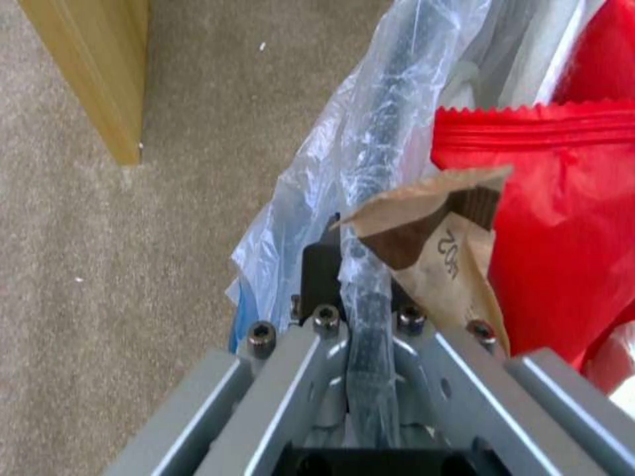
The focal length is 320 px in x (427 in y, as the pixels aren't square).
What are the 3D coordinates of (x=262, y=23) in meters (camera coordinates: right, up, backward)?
(-0.081, 0.242, -0.483)

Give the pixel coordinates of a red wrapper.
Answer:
(562,219)

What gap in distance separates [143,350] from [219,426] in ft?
1.020

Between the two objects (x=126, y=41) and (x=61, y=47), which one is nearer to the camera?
(x=61, y=47)

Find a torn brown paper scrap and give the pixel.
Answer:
(430, 245)

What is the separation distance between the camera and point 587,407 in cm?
6.7

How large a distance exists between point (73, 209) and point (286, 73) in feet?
0.970

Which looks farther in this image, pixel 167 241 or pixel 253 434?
pixel 167 241

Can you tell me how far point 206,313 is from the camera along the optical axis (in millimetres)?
356

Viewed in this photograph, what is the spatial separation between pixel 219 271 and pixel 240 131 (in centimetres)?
14.5

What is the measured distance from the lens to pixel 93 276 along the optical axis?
13.88 inches

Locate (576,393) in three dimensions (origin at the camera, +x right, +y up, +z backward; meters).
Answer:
(0.057, -0.025, -0.070)

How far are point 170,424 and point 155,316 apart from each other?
31.8 cm

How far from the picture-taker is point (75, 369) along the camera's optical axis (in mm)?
325

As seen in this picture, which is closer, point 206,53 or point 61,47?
point 61,47

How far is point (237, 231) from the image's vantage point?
0.386m

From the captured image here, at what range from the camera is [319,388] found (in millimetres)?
92

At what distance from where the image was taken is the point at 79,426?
12.27 inches

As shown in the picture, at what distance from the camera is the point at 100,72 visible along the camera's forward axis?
305 mm
